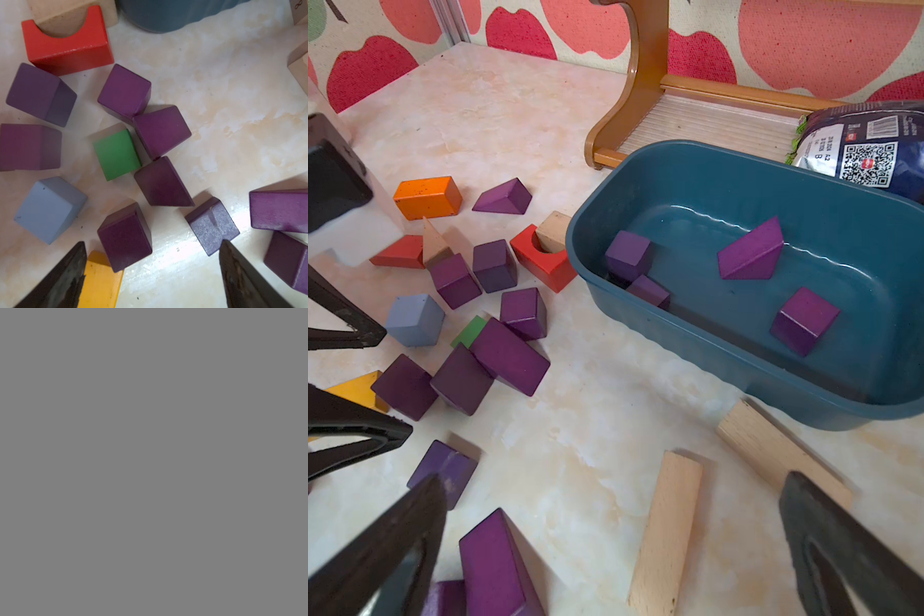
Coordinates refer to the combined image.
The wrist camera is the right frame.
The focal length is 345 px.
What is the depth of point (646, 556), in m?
0.188
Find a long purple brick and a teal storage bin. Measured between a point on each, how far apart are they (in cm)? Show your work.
Long purple brick: at (496, 560), depth ≈ 19.6 cm
Teal storage bin: at (914, 374), depth ≈ 20.2 cm
Gap across the image ≈ 26.2 cm
Depth gap = 20.2 − 19.6 = 0.6 cm
Straight-line distance = √(gap across the image² + depth gap²) = √(26.2² + 0.6²) = 26.2 cm
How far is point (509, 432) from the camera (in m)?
0.247
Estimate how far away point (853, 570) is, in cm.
7.2
